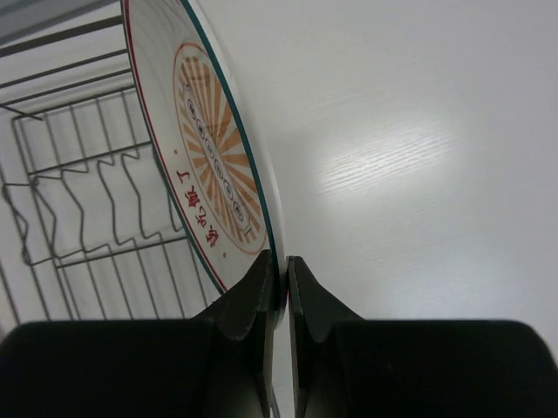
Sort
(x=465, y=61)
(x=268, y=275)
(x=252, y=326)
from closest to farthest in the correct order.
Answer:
(x=252, y=326), (x=268, y=275), (x=465, y=61)

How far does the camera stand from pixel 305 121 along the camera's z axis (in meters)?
0.373

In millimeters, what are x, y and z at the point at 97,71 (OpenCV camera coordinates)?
(-207, -156, 374)

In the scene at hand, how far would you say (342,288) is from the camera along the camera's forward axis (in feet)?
1.293

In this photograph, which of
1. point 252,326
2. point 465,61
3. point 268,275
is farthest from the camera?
point 465,61

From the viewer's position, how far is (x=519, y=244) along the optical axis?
0.379 meters

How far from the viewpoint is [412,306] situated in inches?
15.49

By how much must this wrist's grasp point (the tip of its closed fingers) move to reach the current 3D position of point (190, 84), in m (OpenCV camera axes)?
(-0.042, -0.083, 0.013)

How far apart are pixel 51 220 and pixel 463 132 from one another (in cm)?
47.6

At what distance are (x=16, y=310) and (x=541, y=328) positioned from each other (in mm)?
624

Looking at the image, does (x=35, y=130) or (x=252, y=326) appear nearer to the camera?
(x=252, y=326)

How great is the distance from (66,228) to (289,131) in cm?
28.2

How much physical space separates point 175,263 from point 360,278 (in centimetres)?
21.4

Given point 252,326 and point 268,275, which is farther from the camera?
point 268,275

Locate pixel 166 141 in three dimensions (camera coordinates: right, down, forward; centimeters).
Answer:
(-7.0, -4.2, 20.1)

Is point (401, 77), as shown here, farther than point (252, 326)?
Yes

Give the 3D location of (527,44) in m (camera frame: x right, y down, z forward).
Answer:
(0.253, -0.176, 0.354)

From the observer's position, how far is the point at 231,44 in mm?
367

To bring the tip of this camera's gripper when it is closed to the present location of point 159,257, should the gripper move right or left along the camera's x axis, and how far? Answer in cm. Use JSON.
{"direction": "left", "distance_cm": 14.4}

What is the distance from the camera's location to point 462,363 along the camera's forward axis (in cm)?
3.2

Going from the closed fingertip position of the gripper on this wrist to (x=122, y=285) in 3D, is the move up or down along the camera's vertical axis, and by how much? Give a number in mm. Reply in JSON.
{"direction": "down", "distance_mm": 64}

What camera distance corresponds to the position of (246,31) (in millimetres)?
365

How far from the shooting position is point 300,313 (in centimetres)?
9.0

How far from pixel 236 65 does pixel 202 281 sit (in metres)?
0.245

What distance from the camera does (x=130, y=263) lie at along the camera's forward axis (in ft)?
1.312

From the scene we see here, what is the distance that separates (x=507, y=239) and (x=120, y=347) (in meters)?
0.436

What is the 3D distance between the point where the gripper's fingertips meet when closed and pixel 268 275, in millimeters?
32
